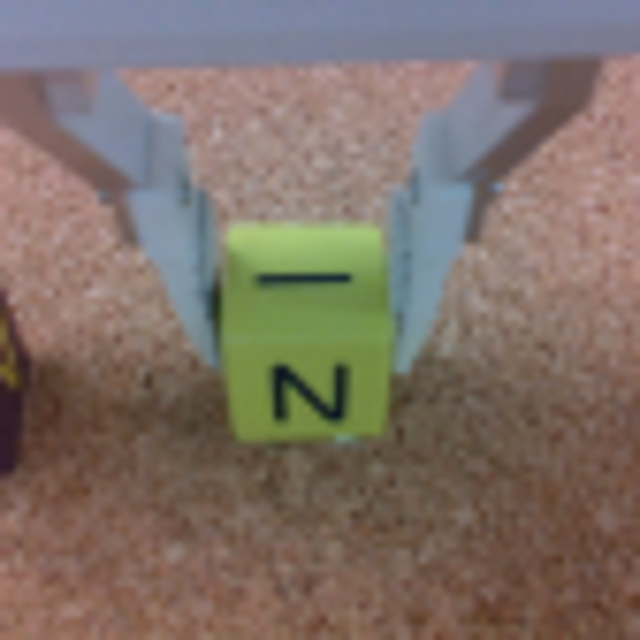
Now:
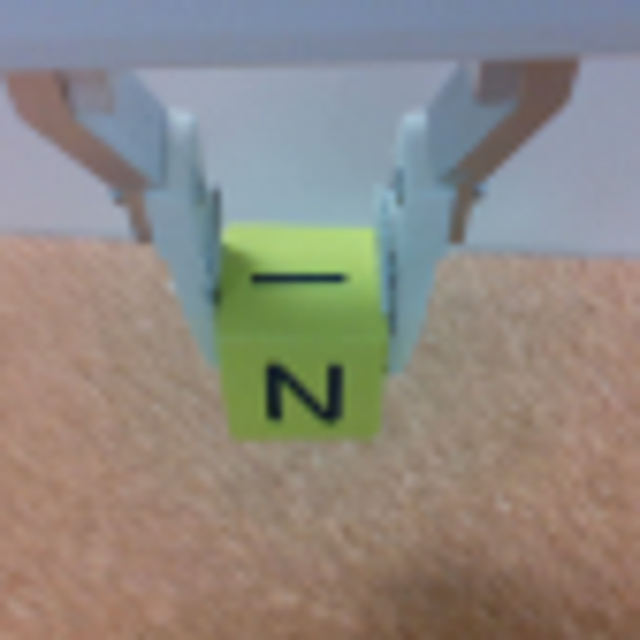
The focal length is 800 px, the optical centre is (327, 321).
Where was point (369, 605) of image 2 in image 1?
hidden
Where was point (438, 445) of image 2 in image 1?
[368, 138]
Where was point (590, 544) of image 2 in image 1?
[525, 239]
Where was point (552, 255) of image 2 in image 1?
out of view
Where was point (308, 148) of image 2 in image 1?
out of view
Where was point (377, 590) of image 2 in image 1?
hidden
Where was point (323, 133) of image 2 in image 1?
out of view
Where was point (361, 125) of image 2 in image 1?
out of view
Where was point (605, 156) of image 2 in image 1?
out of view
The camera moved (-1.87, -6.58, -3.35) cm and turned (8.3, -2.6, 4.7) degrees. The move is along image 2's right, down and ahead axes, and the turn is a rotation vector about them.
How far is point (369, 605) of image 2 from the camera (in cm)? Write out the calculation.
Match in image 1: hidden, so can't triangulate
Depth ~ 24.4 cm
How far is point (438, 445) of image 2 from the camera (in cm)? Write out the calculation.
Match in image 1: (368, 138)
Lens distortion: small
Corrected for the turn = (368, 138) rotated by (-8.3, 2.6, -4.7) degrees = (393, 252)
Parallax in y = 252 - 445 = -193 px
Pixels from centre = 252 - 321 = -69 px
Depth = (focal length * move down - pixels from centre * move ahead) / parallax = (800 * (-6.58) - (-69) * (-3.35)) / (-193) = (-5264 - 231.15) / (-193) = -5495.15 / (-193) = 28.5 cm
